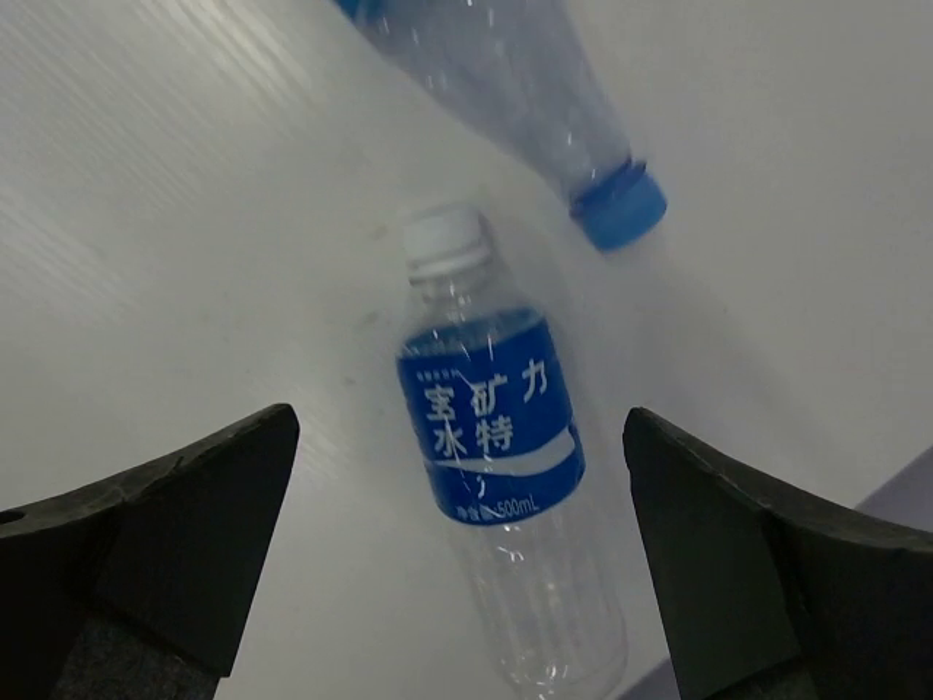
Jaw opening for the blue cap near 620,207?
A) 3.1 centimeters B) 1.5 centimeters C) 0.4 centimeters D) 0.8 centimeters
A)
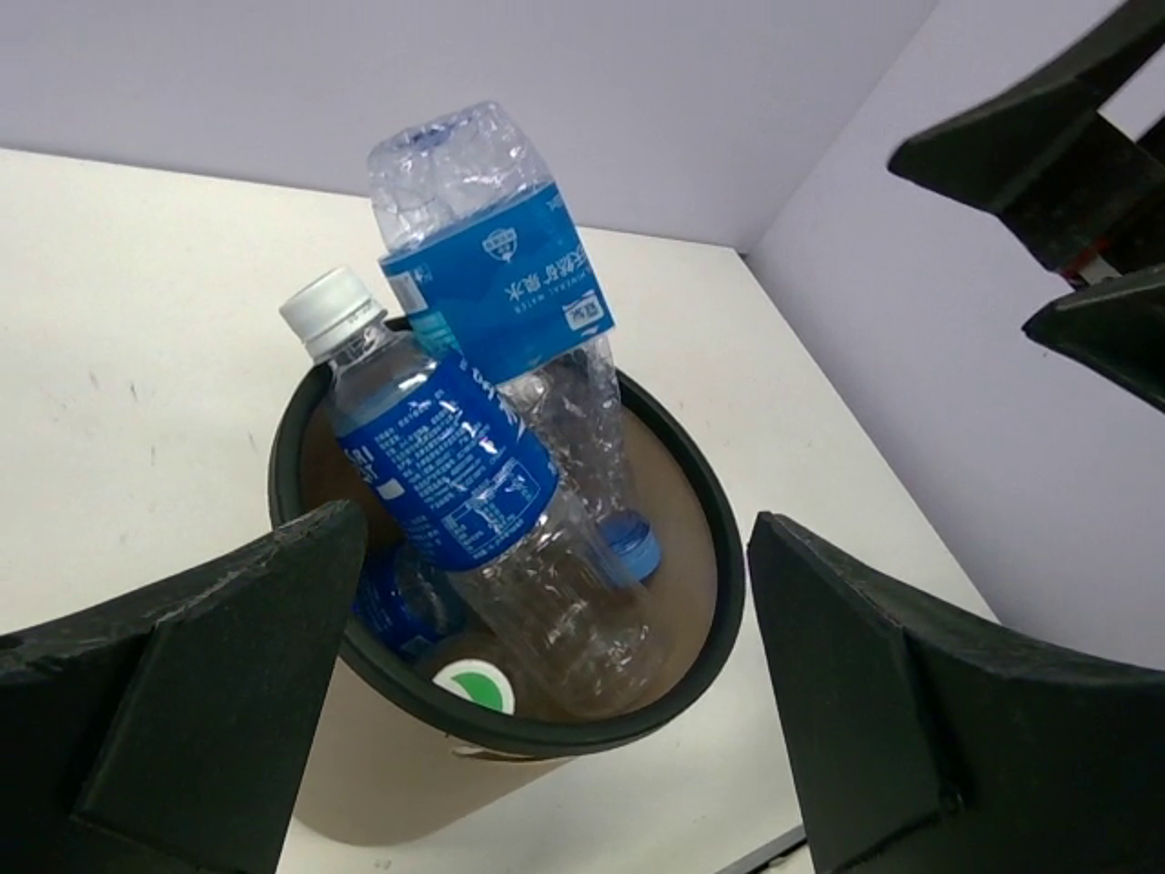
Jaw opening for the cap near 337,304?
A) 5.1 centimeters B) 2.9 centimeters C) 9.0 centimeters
B)
